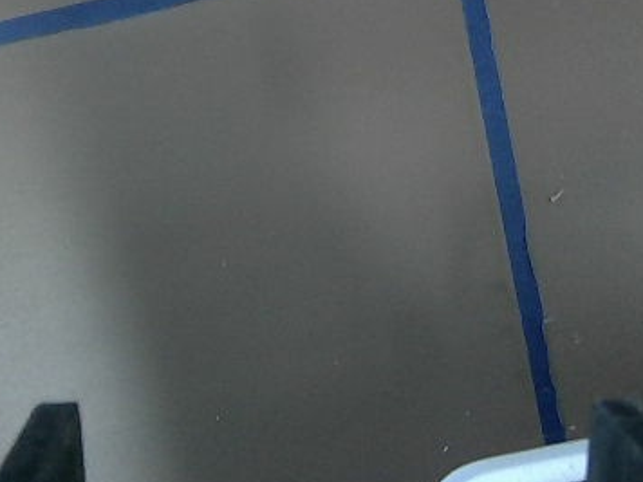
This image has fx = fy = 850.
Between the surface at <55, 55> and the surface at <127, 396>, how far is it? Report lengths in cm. 14.3
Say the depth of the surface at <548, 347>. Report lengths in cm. 36.8
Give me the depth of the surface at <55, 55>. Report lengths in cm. 32.6
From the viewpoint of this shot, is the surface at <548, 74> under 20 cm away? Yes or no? No
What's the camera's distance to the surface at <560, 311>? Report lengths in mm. 366
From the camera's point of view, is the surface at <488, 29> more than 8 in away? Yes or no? Yes
